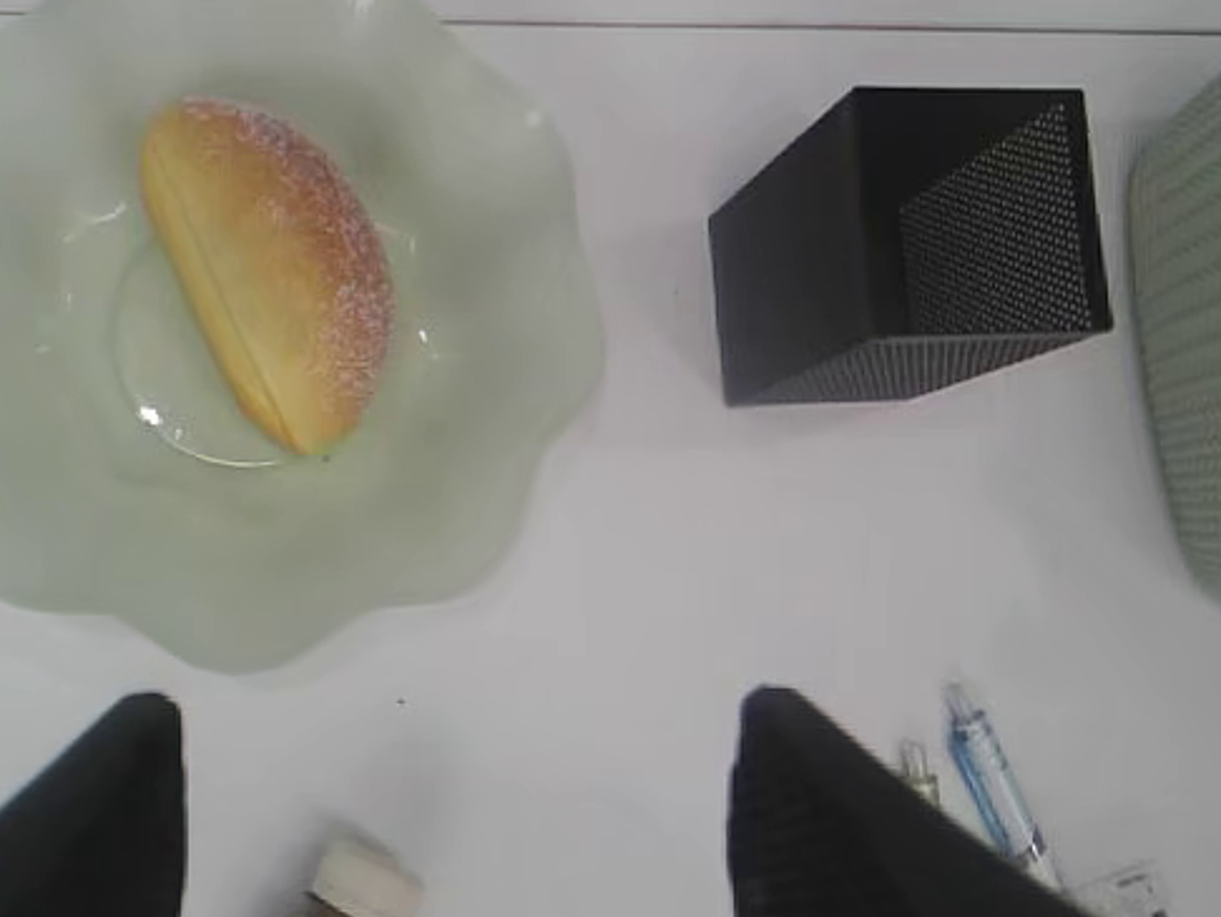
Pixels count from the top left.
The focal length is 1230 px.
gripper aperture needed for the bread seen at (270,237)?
5.9 centimetres.
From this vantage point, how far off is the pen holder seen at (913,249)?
44.1 centimetres.
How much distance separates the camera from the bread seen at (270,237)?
36.2 centimetres.
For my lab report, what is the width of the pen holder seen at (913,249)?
12.3 centimetres.
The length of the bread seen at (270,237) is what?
10.9 centimetres.
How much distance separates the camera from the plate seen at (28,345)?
39.6 centimetres.
